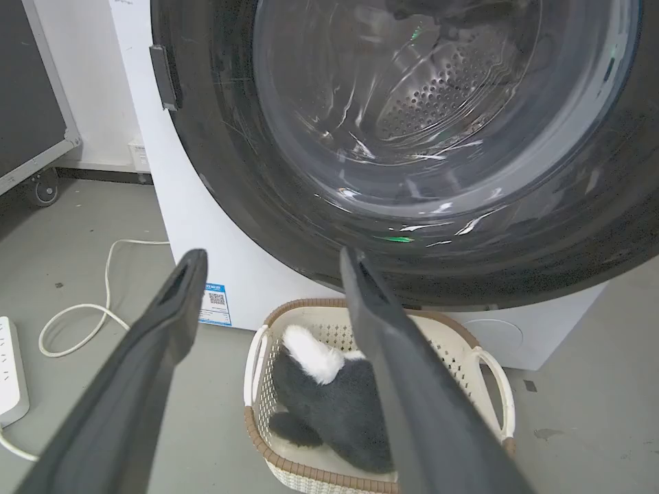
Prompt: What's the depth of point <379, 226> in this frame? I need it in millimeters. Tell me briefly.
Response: The image puts point <379, 226> at a depth of 409 mm.

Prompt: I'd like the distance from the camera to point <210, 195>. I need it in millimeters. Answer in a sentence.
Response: In this image, the depth of point <210, 195> is roughly 430 mm.

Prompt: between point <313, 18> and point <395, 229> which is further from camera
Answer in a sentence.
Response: Between point <313, 18> and point <395, 229>, the greater distance from the camera belongs to point <395, 229>.

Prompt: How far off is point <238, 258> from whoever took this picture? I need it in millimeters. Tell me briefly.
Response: From the lens, point <238, 258> is about 496 mm away.

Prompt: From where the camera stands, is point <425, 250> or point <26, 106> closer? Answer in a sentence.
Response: Between point <425, 250> and point <26, 106>, the one that comes first in depth is point <425, 250>.

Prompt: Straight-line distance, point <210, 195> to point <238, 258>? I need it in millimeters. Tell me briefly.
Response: Point <210, 195> and point <238, 258> are 111 mm apart.

